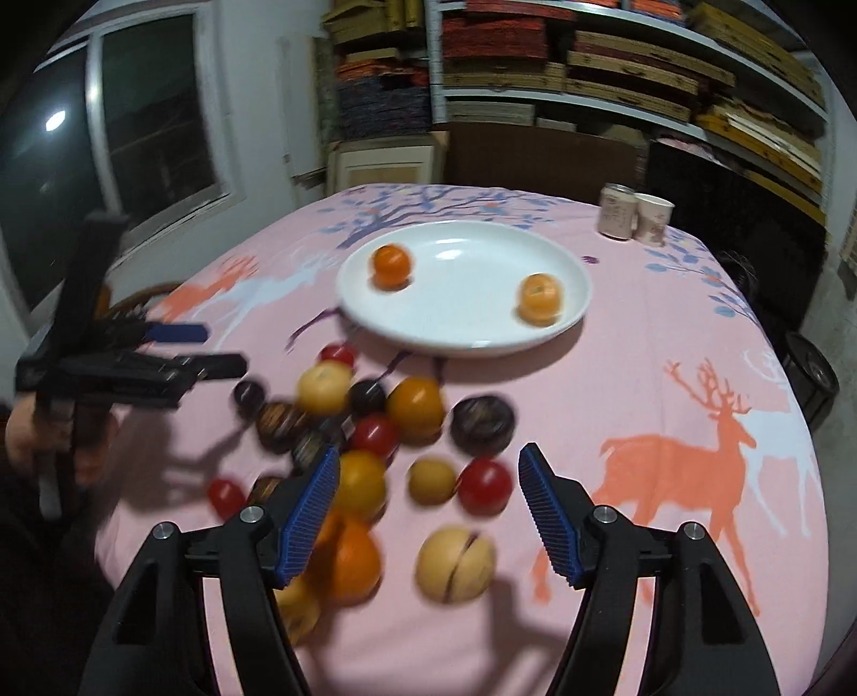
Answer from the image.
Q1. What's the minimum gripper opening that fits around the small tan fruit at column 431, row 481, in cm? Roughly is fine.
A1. 3 cm

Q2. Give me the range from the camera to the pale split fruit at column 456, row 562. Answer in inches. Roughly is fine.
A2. 5 in

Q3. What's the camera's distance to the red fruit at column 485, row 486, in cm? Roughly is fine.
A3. 17 cm

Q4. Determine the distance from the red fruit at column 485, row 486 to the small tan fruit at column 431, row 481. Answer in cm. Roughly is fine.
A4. 3 cm

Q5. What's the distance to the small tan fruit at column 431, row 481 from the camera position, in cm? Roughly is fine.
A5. 17 cm

